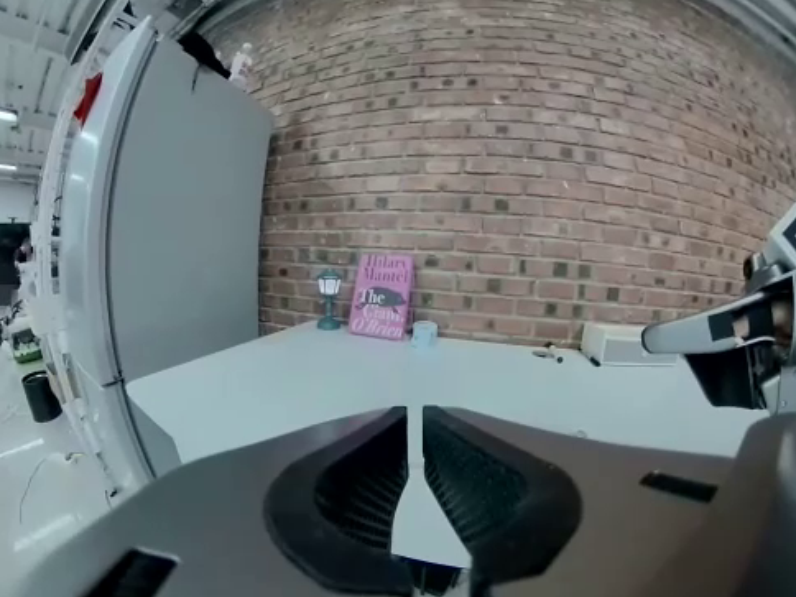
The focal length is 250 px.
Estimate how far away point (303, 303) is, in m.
0.83
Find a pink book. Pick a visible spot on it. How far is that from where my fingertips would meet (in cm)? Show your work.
Where the fingertips would meet: at (430, 402), depth ≈ 11.0 cm
Pink book: at (384, 277), depth ≈ 71.2 cm
Ahead = object depth - fingertip depth = 71.2 - 11.0 = 60.2 cm
Right of the fingertips ≈ -9.3 cm
Down from the fingertips ≈ -8.7 cm
Distance = sqrt(ahead^2 + right^2 + down^2) = sqrt(60.2^2 + (-9.3)^2 + (-8.7)^2) = 61.5 cm
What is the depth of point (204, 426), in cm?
24.4
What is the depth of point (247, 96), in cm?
58.9
